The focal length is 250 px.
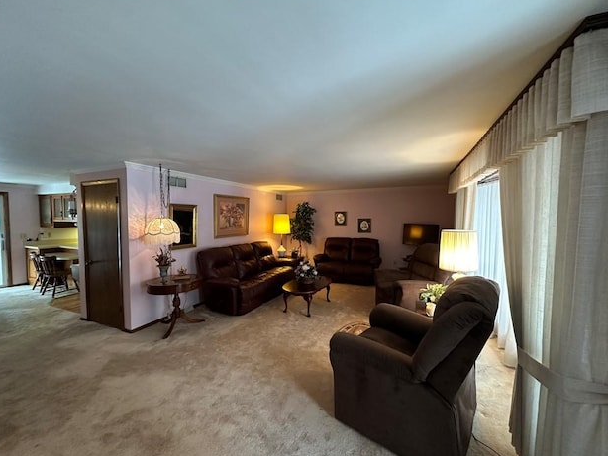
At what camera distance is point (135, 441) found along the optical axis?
176cm

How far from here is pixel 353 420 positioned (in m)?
1.82

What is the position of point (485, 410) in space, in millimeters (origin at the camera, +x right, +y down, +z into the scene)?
(1460, 1468, 2005)

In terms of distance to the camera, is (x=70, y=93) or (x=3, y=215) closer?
(x=70, y=93)

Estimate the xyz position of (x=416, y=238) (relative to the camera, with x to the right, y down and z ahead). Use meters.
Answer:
(2.59, 0.25, 5.77)

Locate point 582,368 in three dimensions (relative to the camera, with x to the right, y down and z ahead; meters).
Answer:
(1.14, 0.57, 1.01)

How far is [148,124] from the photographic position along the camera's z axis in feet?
6.40

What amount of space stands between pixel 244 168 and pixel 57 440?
3.15 meters

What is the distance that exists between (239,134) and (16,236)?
22.8ft

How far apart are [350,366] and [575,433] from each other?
1124mm

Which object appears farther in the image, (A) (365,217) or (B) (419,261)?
(A) (365,217)

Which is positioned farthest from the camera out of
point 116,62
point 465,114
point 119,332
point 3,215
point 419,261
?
point 3,215

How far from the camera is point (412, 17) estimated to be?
90 cm

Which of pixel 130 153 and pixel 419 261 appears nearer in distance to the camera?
pixel 130 153

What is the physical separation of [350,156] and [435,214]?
12.5 ft

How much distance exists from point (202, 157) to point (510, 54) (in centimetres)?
288

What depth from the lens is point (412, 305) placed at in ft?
11.2

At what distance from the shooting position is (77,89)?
1420mm

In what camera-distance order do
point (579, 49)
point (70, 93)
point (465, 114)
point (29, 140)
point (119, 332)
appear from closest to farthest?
point (579, 49)
point (70, 93)
point (465, 114)
point (29, 140)
point (119, 332)

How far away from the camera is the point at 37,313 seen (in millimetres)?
4134

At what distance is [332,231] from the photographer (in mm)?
6884

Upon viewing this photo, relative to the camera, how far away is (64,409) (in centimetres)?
207

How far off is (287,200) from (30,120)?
5.63 metres
